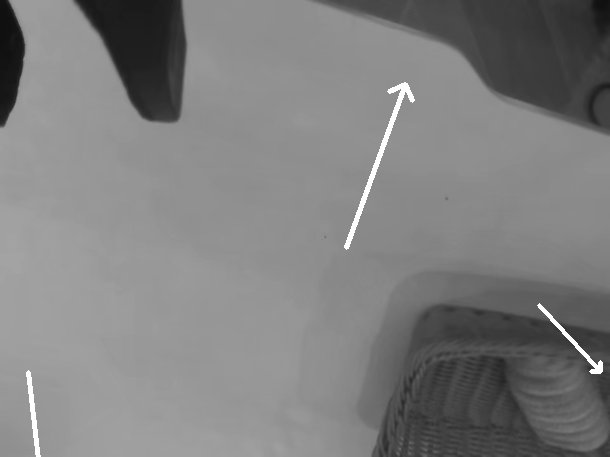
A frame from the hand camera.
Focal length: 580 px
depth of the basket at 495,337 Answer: around 16.9 inches
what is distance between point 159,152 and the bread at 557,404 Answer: around 14.6 inches
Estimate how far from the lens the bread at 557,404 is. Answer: around 18.3 inches
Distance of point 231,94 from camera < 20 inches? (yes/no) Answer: yes
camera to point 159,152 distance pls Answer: around 18.0 inches
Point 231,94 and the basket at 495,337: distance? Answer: around 10.4 inches
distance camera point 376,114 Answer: around 16.9 inches
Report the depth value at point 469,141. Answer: around 17.1 inches
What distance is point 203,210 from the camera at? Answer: around 18.9 inches
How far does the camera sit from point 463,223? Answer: around 18.4 inches
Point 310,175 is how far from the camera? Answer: around 18.0 inches
